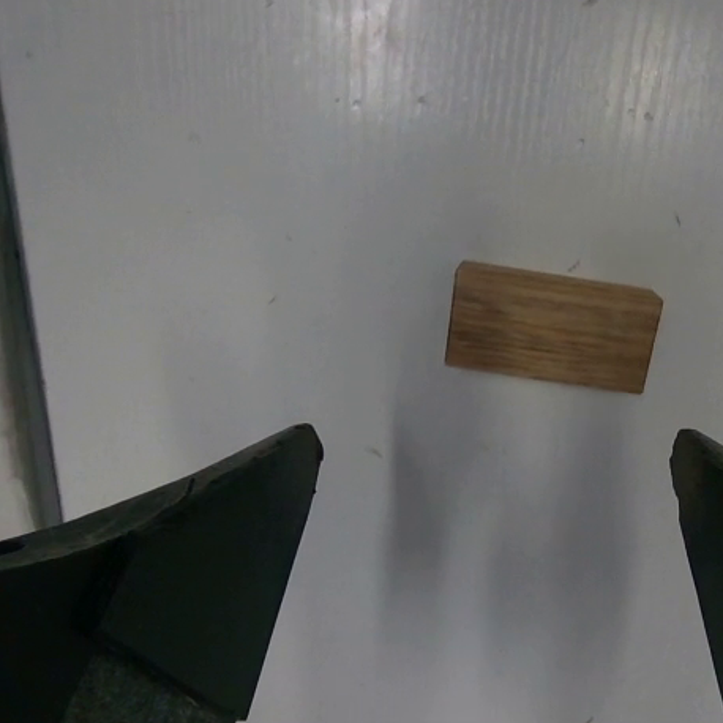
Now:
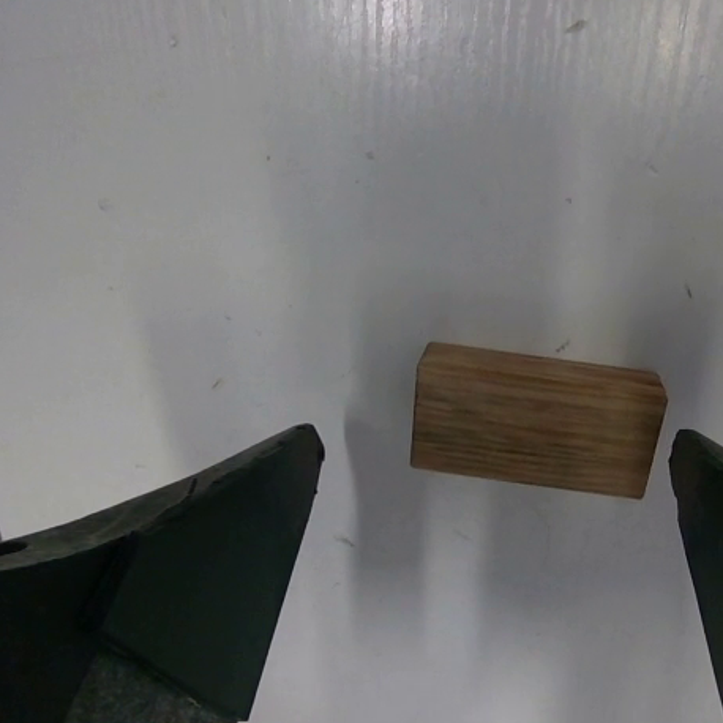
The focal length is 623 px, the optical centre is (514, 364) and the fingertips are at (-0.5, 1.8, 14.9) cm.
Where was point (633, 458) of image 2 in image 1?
[634, 355]
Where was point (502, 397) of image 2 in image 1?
[526, 298]
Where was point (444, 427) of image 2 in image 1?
[476, 326]
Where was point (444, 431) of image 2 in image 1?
[475, 330]
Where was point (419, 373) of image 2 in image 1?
[457, 277]
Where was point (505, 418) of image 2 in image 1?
[528, 318]
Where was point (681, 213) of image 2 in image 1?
[671, 153]
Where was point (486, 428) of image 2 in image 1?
[512, 327]
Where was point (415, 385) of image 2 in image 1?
[453, 289]
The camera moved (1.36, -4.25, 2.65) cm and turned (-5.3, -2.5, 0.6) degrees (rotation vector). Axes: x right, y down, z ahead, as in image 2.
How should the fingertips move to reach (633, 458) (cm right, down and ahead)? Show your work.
Same point in image 1: (634, 355)
Lens distortion: small
Corrected for the turn = (634, 355) rotated by (5.3, 2.5, -0.6) degrees = (663, 295)
Shift in y = 295 − 458 = -163 px
Pixels from centre = 295 − 364 = -69 px
Depth = (focal length × move down − pixels from centre × move ahead) / shift = (623 × (-4.25) − (-69) × 2.65) / (-163) = (-2647.75 − (-182.85)) / (-163) = -2464.9 / (-163) = 15.1 cm
Right of the camera = (x − centre x) × depth / focal length = (633 − 514) × 15.1 / 623 = 2.9 cm
Down from the camera = (y − centre y) × depth / focal length = (458 − 364) × 15.1 / 623 = 2.3 cm
Offset = (right, down, depth) − fingertips = (2.9, 2.3, 15.1) − (-0.5, 1.8, 14.9) = (3.4, 0.5, 0.2) cm
Is that point where the fingertips would close? maybe
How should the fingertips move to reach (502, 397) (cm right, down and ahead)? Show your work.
Same point in image 1: (526, 298)
Lens distortion: small
Corrected for the turn = (526, 298) rotated by (5.3, 2.5, -0.6) degrees = (553, 239)
Shift in y = 239 − 397 = -158 px
Pixels from centre = 239 − 364 = -125 px
Depth = (focal length × move down − pixels from centre × move ahead) / shift = (623 × (-4.25) − (-125) × 2.65) / (-158) = (-2647.75 − (-331.25)) / (-158) = -2316.5 / (-158) = 14.7 cm
Right of the camera = (x − centre x) × depth / focal length = (502 − 514) × 14.7 / 623 = -0.3 cm
Down from the camera = (y − centre y) × depth / focal length = (397 − 364) × 14.7 / 623 = 0.8 cm
Offset = (right, down, depth) − fingertips = (-0.3, 0.8, 14.7) − (-0.5, 1.8, 14.9) = (0.2, -1.0, -0.2) cm
Is that point where the fingertips would close? maybe
